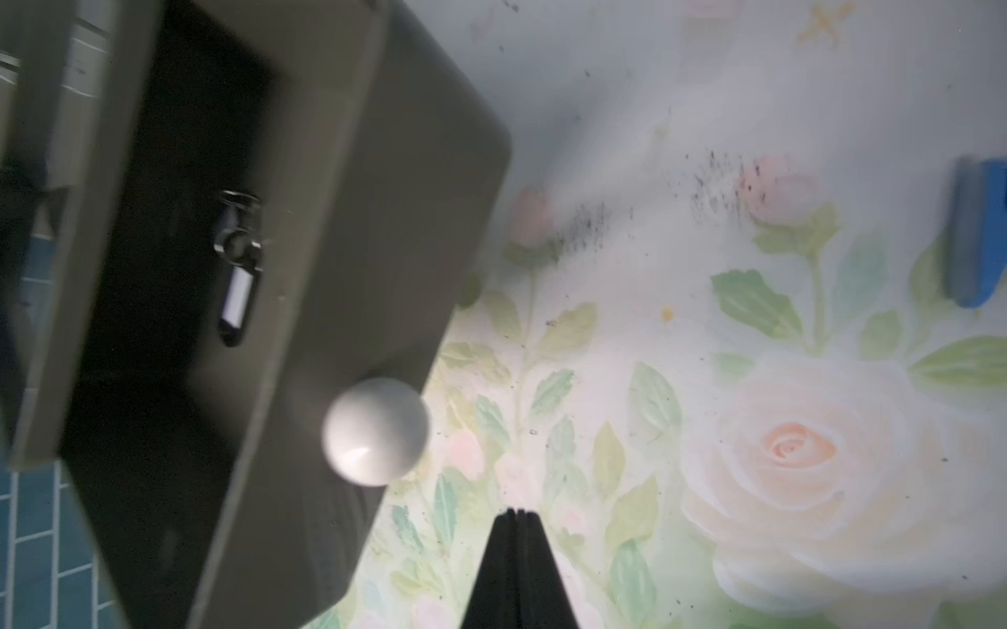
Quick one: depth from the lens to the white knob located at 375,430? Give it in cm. 9.3
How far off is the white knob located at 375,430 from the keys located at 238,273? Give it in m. 0.131
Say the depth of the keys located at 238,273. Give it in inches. 6.6
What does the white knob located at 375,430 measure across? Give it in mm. 29
